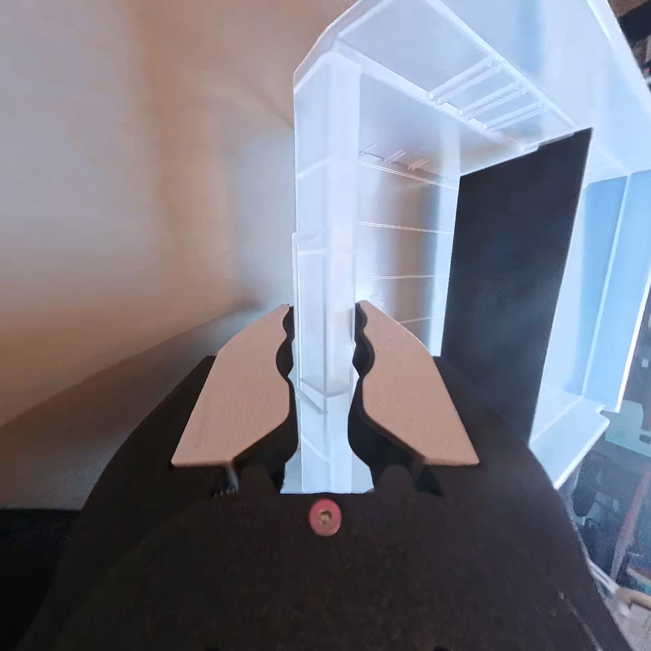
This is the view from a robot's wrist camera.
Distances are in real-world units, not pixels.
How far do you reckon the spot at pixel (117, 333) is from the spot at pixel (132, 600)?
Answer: 4.0 inches
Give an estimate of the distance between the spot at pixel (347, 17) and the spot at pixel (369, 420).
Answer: 4.9 inches
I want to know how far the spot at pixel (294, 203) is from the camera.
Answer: 5.8 inches
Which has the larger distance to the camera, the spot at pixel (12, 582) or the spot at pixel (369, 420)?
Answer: the spot at pixel (12, 582)
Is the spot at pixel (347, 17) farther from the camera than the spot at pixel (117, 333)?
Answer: no
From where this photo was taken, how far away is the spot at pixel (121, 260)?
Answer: 4.4 inches
